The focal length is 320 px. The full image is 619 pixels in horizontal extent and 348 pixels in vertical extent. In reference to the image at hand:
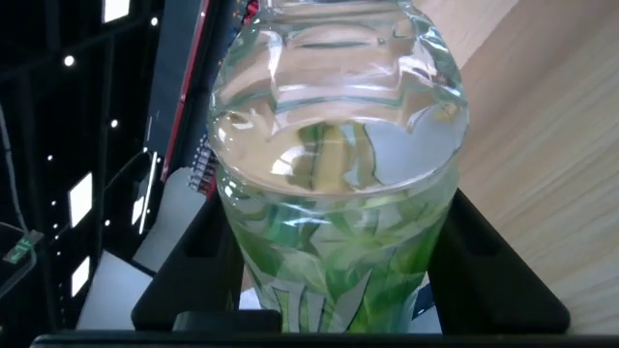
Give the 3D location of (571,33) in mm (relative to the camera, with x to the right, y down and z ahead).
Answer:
(210, -112, 252)

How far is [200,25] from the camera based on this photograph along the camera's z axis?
5.558ft

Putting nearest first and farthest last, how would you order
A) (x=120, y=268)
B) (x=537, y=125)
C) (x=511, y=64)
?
1. (x=537, y=125)
2. (x=511, y=64)
3. (x=120, y=268)

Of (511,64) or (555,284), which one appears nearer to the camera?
(555,284)

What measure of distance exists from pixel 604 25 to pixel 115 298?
2.687ft

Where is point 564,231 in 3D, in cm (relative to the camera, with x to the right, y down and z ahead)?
(15.7, 3.6, 19.3)

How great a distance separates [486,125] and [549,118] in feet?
0.221

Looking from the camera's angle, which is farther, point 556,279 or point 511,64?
point 511,64

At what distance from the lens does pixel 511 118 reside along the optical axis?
0.909 feet

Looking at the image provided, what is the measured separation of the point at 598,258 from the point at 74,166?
3754mm

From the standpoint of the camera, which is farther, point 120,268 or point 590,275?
point 120,268

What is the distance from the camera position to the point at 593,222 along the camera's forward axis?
0.590ft

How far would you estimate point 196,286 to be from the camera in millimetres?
73

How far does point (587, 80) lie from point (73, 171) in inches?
147.22

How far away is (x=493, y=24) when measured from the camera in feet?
1.144

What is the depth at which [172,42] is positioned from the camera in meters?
1.852

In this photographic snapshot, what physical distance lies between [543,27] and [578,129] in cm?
12.9

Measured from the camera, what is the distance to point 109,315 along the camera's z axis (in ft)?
2.131

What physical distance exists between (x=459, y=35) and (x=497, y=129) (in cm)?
13.8

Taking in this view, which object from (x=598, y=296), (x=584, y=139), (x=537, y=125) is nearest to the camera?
(x=598, y=296)

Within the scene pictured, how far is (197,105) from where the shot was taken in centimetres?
198.7

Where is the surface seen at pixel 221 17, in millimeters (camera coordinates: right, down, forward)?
(-473, -841, 1710)

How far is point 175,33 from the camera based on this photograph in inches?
71.82
